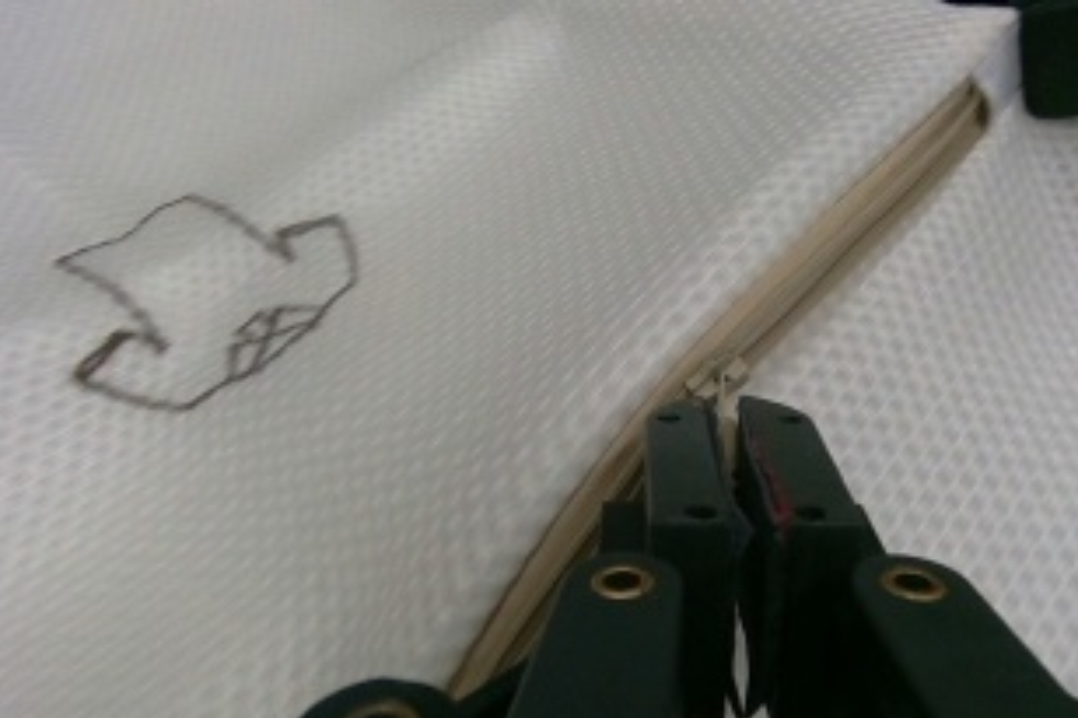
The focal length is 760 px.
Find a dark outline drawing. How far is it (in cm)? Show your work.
Location: (204, 306)
Endpoints: (84, 355), (345, 219)
Span in pixels = √((345 - 84)² + (355 - 219)²) = 294 px
Physical span ≈ 6.5 cm
Depth = focal length · physical span / span in pixels = 760 · 6.5 / 294 = 16.8 cm
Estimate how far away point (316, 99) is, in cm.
22.8
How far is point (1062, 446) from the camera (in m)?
0.131
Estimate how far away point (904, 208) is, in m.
0.147
